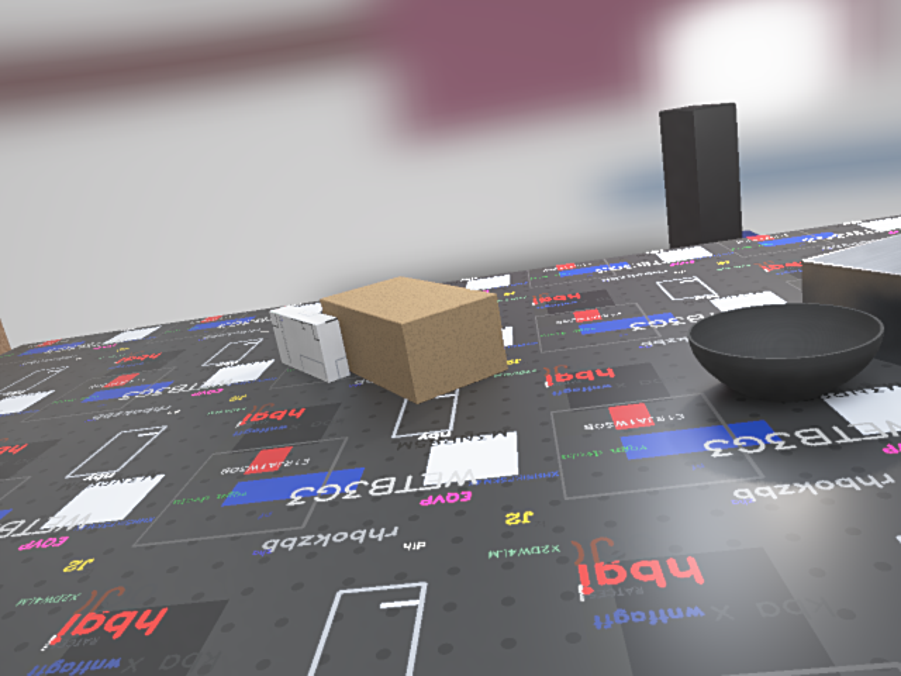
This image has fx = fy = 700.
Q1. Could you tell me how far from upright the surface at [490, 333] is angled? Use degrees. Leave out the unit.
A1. 0

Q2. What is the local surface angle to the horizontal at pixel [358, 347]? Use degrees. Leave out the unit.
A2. 90

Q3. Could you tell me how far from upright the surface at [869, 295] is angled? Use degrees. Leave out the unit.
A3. 0

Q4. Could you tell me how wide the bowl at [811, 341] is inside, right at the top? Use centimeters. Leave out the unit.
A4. 12.1

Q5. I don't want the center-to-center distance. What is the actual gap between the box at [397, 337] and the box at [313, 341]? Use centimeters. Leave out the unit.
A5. 0.5

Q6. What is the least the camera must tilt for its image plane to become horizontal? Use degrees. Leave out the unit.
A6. 74

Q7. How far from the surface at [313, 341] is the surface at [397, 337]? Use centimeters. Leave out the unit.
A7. 13.5

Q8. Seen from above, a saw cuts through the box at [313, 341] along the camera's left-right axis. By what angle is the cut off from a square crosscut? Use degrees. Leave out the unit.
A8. 33

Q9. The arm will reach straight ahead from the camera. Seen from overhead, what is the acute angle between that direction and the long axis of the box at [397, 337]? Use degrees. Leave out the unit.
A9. 29

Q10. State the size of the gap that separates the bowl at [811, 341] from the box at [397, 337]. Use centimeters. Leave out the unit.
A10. 16.5

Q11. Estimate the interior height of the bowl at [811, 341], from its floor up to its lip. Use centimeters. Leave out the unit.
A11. 3.8

